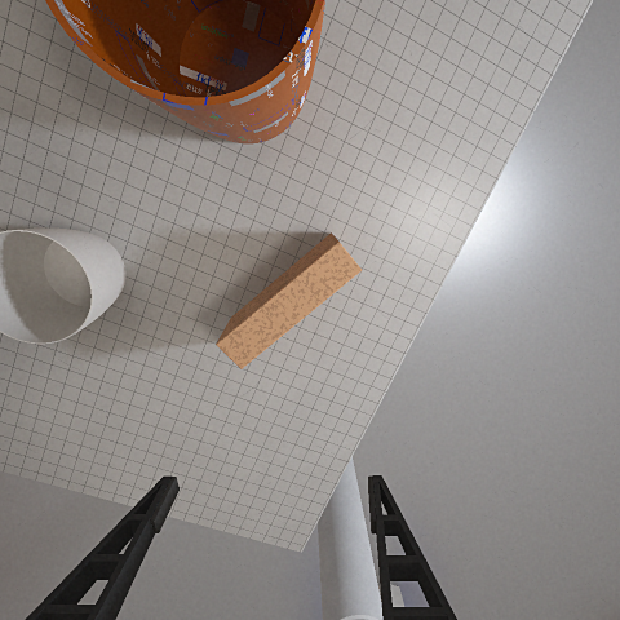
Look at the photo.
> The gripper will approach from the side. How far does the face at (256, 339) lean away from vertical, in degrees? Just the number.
90
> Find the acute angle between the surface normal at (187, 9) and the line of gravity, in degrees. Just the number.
86
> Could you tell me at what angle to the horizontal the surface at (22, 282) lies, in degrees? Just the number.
82
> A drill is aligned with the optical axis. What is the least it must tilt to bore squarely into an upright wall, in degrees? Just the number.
73
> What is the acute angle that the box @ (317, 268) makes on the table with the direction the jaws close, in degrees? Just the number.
38
